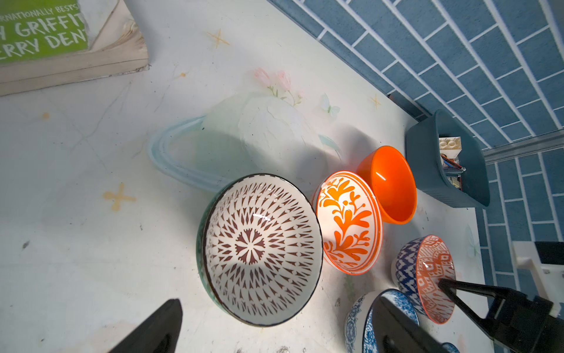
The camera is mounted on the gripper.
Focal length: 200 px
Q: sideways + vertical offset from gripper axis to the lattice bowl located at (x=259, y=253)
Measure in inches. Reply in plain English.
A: Shift 0.7 inches left and 2.5 inches down.
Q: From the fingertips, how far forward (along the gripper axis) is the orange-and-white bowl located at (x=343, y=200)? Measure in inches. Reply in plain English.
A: 7.0 inches in the pointing direction.
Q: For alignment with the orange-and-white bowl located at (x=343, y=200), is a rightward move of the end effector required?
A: Yep
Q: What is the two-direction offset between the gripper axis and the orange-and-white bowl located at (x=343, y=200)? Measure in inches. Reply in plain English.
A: Move 3.7 inches right and 2.0 inches down.
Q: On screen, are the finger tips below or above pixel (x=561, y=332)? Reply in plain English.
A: The finger tips appear above pixel (x=561, y=332) in the photo.
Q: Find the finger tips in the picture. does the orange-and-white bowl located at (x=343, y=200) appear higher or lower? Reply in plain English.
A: In the picture, the orange-and-white bowl located at (x=343, y=200) appears higher than the finger tips.
